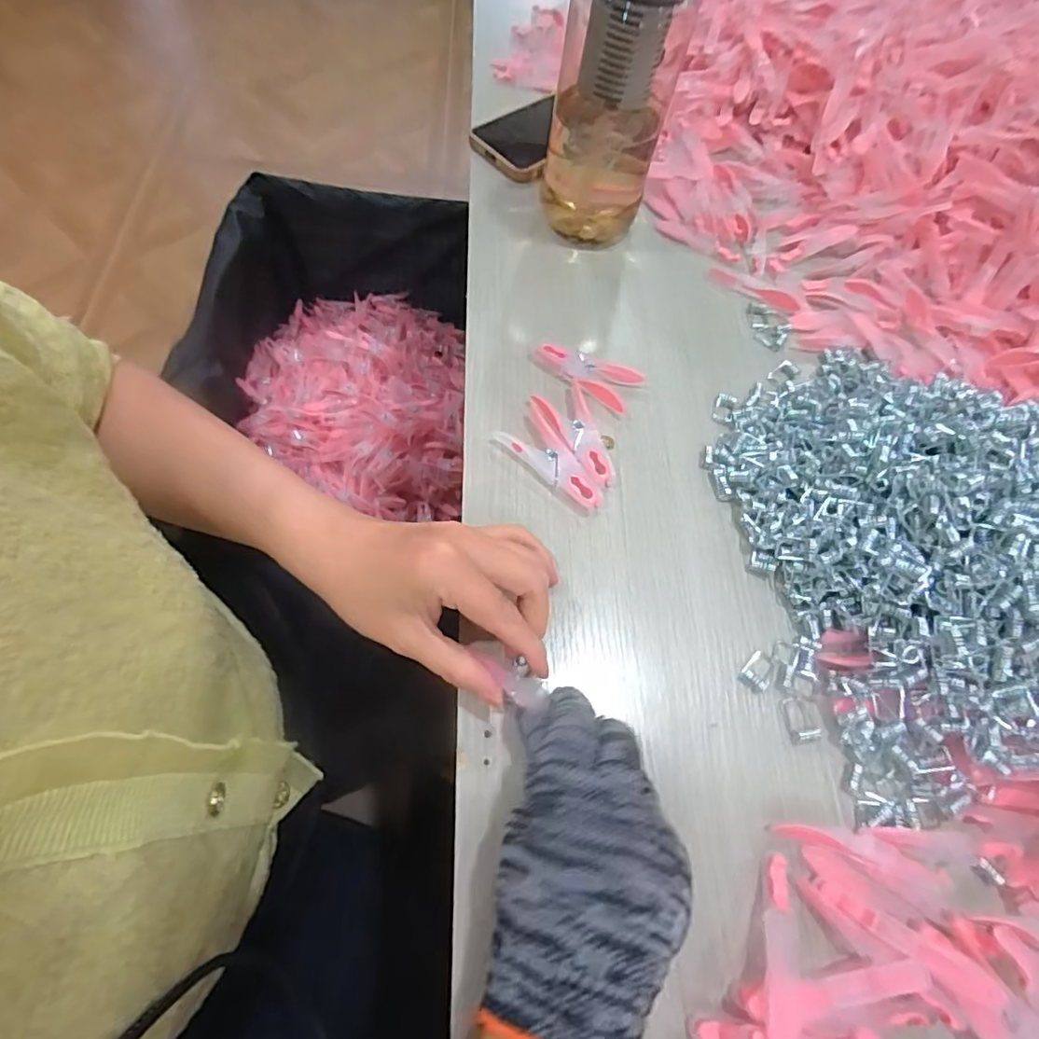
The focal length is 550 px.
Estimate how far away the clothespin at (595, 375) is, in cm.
38.9
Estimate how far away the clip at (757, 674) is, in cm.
30.9
